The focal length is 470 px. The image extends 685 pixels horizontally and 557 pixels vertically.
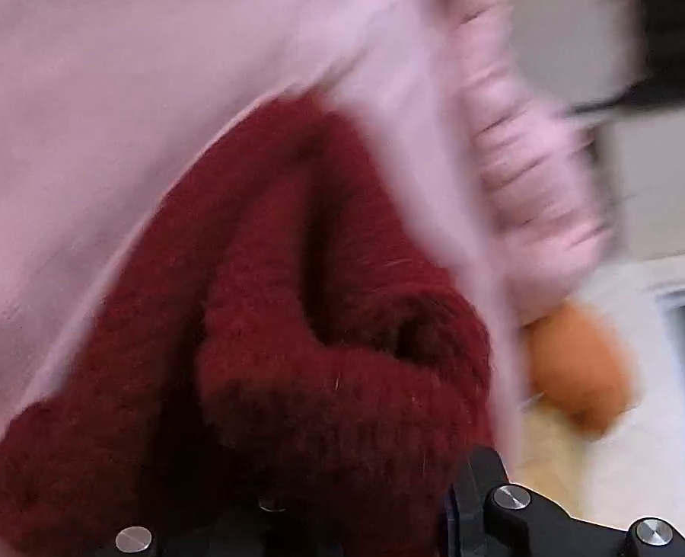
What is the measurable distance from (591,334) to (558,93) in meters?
0.918

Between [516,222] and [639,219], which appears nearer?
[516,222]

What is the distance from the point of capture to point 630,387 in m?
0.944

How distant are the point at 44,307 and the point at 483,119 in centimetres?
75.8

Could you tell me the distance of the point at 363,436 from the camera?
0.072m

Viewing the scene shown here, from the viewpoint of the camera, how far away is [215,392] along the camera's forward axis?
77mm

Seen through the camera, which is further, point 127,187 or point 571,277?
point 571,277

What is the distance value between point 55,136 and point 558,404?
112.1 cm

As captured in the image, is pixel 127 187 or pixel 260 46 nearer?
pixel 127 187

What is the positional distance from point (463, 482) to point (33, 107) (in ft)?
0.496

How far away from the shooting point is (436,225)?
0.531 metres

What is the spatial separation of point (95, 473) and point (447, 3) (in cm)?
90.6

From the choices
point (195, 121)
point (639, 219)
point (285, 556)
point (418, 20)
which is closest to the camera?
point (285, 556)

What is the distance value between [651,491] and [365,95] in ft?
4.251

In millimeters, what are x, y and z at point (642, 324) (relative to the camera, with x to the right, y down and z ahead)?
(1094, 165, 1464)

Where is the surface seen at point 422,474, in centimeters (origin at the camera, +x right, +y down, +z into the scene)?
(1.3, 3.2, 7.2)

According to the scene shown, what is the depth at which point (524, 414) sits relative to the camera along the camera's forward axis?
96.1 cm

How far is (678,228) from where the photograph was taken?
1553 millimetres

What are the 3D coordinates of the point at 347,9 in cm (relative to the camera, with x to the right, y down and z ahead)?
(0.0, -23.0, 35.6)

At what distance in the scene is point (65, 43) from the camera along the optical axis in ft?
0.402

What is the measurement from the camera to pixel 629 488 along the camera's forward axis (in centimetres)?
105.4

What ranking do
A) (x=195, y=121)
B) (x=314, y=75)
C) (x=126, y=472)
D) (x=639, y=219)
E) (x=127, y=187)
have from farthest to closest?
(x=639, y=219), (x=314, y=75), (x=195, y=121), (x=127, y=187), (x=126, y=472)

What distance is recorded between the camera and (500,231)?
89.9cm
